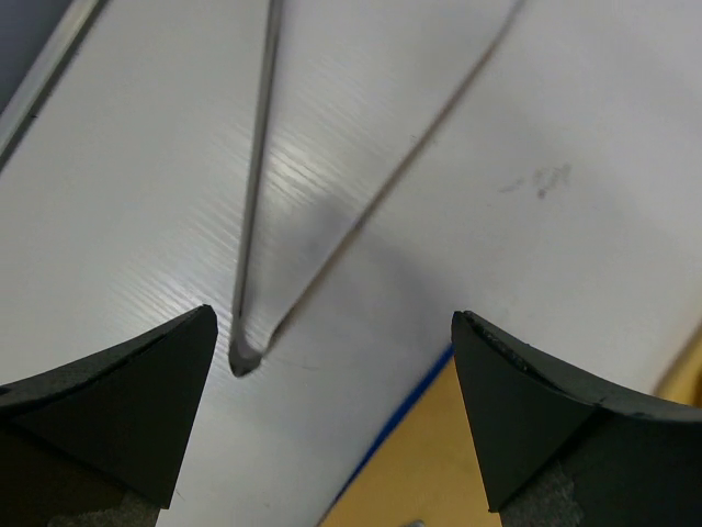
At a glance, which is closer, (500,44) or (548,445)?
(548,445)

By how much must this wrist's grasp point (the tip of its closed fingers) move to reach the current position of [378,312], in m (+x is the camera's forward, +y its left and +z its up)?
(0.098, -0.023, -0.009)

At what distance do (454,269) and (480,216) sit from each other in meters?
0.03

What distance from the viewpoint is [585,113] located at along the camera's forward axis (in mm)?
243

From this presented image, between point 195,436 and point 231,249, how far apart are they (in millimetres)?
111

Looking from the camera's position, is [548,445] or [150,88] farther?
[150,88]

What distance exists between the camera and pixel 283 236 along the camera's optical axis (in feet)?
0.78

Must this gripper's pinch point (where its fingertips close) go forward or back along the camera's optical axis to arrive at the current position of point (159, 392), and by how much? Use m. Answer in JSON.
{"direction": "back", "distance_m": 0.041}

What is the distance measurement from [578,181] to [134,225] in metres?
0.25

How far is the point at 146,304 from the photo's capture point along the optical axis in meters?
0.24

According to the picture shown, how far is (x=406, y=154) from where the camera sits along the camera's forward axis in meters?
0.24

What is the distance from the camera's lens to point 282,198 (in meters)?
0.24

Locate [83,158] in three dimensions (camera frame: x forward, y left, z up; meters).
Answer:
(0.227, 0.142, 0.058)

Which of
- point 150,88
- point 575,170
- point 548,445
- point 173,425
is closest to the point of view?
point 548,445

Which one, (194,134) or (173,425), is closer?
(173,425)

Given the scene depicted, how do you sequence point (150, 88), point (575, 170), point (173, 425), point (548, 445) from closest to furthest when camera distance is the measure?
point (548, 445)
point (173, 425)
point (150, 88)
point (575, 170)

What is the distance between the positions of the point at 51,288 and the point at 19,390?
188 millimetres

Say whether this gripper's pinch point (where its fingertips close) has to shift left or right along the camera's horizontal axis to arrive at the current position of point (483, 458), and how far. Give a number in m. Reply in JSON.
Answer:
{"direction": "right", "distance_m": 0.043}

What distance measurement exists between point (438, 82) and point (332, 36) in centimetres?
6.2

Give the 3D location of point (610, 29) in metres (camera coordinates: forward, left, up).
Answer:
(0.239, -0.147, 0.134)

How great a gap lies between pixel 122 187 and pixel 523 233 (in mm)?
226

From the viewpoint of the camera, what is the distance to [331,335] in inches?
9.72

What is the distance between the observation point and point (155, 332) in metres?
0.12

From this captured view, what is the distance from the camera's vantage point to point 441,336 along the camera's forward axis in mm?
251

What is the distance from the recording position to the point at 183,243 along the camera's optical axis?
0.24 meters

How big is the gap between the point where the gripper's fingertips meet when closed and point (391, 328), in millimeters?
106

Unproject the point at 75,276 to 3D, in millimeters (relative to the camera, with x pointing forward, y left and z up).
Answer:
(234, 151, -5)
